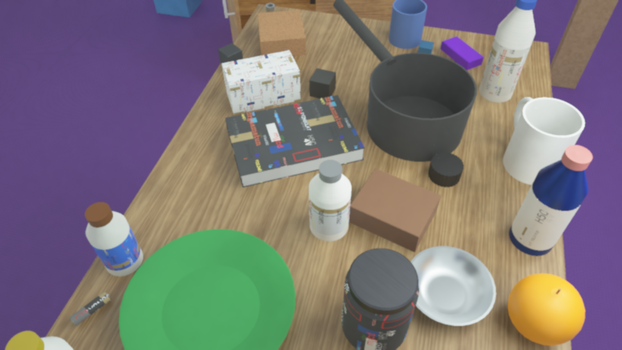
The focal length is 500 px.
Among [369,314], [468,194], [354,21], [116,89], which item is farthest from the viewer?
[116,89]

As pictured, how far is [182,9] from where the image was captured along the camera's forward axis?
7.647ft

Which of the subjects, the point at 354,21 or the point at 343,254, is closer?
the point at 343,254

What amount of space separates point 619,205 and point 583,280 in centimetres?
34.3

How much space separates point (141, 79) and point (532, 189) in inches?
69.97

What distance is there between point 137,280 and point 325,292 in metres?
0.248

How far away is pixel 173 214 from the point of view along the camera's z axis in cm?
74.9

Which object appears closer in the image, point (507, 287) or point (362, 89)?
point (507, 287)

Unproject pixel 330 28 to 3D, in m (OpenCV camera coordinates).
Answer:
(0.041, -0.316, 1.073)

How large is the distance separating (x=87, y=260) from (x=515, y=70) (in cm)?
127.8

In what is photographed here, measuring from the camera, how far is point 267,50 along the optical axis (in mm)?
992

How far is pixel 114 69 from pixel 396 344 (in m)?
1.889

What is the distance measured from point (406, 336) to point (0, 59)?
2.242m

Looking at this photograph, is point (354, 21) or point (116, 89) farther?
point (116, 89)

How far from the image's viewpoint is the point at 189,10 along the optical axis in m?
2.344

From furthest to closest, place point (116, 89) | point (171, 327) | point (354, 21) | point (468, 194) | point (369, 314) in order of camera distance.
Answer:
point (116, 89), point (354, 21), point (468, 194), point (171, 327), point (369, 314)

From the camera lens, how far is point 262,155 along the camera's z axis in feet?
2.586

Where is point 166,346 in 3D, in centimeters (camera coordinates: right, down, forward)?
(-17.7, 21.0, 60.9)

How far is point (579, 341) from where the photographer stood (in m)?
1.307

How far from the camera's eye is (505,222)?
73.2 centimetres

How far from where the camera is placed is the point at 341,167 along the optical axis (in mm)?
638

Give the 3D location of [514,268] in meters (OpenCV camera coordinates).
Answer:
(0.280, 0.128, 0.681)

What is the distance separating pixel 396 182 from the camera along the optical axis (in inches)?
28.91
